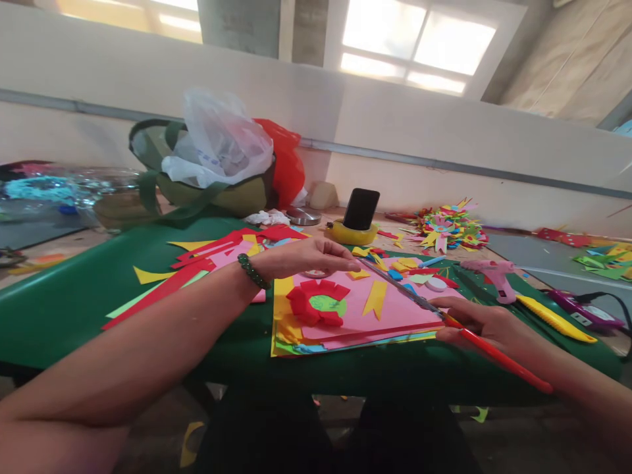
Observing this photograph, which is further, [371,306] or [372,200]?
[372,200]

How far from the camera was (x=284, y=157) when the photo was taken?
0.486 metres

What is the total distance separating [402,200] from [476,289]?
0.484m

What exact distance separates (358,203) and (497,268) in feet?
1.159

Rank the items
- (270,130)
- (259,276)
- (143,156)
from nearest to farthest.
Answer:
(259,276) → (270,130) → (143,156)

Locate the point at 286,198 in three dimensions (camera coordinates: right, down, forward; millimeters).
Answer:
(-91, -162, 665)

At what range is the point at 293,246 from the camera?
0.240 metres

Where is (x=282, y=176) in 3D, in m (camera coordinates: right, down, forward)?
(-0.092, -0.224, 0.589)

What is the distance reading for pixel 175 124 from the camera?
477 millimetres

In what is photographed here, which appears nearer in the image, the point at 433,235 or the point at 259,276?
the point at 259,276

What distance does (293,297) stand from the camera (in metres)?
0.313

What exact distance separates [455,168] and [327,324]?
2.378ft

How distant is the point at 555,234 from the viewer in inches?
30.65

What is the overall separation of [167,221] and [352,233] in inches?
15.27

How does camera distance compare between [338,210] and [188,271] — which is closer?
[188,271]

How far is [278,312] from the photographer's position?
11.32 inches

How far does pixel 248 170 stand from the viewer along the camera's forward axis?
17.52 inches

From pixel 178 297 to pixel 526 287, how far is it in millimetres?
660

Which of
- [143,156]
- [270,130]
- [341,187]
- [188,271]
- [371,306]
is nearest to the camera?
[371,306]

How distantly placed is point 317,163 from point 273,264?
0.595m

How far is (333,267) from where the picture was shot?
0.782 feet

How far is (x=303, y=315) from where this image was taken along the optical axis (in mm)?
276

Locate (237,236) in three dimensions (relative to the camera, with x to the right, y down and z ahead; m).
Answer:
(-0.170, 0.000, 0.469)
